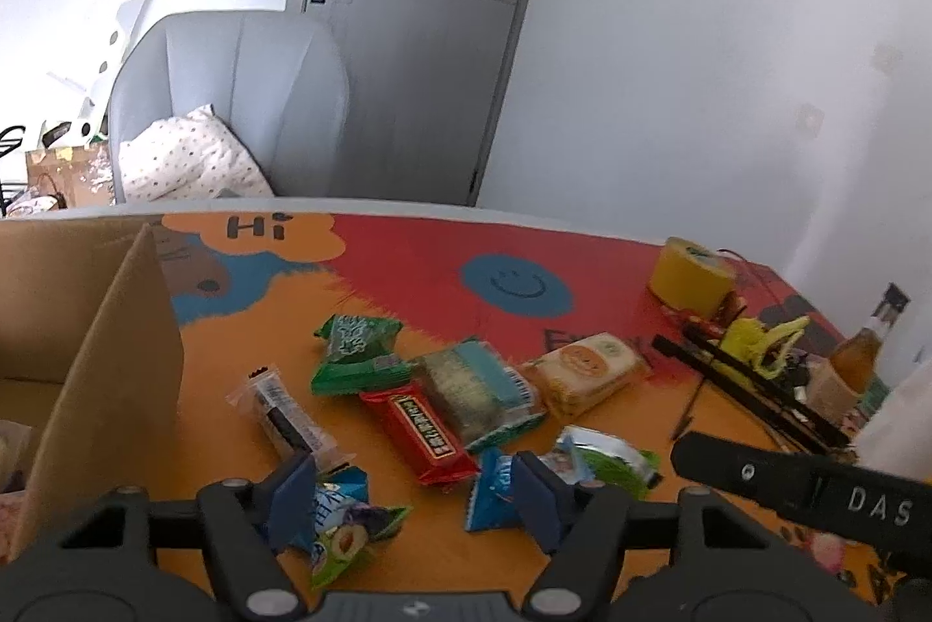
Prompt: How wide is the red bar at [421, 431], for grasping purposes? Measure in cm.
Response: 3

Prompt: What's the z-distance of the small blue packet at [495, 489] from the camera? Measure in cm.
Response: 21

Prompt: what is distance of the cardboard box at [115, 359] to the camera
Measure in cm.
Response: 14

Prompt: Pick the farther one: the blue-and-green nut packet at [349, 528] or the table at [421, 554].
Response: table

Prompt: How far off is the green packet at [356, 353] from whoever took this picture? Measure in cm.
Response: 25

